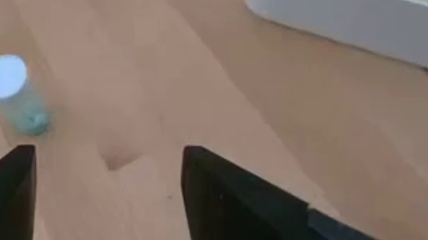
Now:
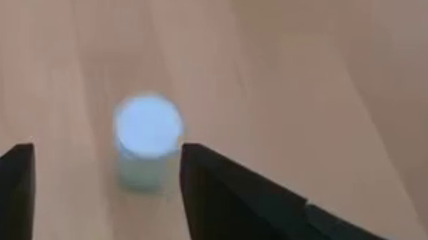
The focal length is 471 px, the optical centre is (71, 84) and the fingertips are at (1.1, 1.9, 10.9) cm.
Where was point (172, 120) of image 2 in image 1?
[19, 65]
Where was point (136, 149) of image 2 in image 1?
[0, 95]
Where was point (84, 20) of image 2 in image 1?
out of view
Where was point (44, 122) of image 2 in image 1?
out of view
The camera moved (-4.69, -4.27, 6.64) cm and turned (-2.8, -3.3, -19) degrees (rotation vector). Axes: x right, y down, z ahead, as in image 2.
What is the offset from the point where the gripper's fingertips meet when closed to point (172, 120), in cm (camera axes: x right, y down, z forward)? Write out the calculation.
In image 1: (19, 65)
Lens distortion: small
With the camera's turn undone = (19, 65) rotated by (2.8, 3.3, 19) degrees = (58, 31)
Disparity in x = 58 − 172 = -114 px
Pixels from centre = 58 − 71 = -13 px
Depth = (focal length × move right − pixels from centre × move ahead) ÷ disparity = (471 × (-4.69) − (-13) × 6.64) ÷ (-114) = (-2208.99 − (-86.32)) ÷ (-114) = -2122.67 ÷ (-114) = 18.6 cm
Right of the camera = (x − centre x) × depth ÷ focal length = (172 − 71) × 18.6 ÷ 471 = 4.0 cm
Down from the camera = (y − centre y) × depth ÷ focal length = (120 − 84) × 18.6 ÷ 471 = 1.4 cm
Offset = (right, down, depth) − fingertips = (4.0, 1.4, 18.6) − (1.1, 1.9, 10.9) = (2.9, -0.5, 7.7) cm
Is that point where the fingertips would close? no
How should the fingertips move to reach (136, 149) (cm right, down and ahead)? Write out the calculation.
In image 1: (0, 95)
Lens distortion: small
With the camera's turn undone = (0, 95) rotated by (2.8, 3.3, 19) degrees = (31, 53)
Disparity in x = 31 − 136 = -105 px
Pixels from centre = 31 − 71 = -40 px
Depth = (focal length × move right − pixels from centre × move ahead) ÷ disparity = (471 × (-4.69) − (-40) × 6.64) ÷ (-105) = (-2208.99 − (-265.6)) ÷ (-105) = -1943.39 ÷ (-105) = 18.5 cm
Right of the camera = (x − centre x) × depth ÷ focal length = (136 − 71) × 18.5 ÷ 471 = 2.6 cm
Down from the camera = (y − centre y) × depth ÷ focal length = (149 − 84) × 18.5 ÷ 471 = 2.6 cm
Offset = (right, down, depth) − fingertips = (2.6, 2.6, 18.5) − (1.1, 1.9, 10.9) = (1.5, 0.7, 7.6) cm
Is that point where the fingertips would close? no
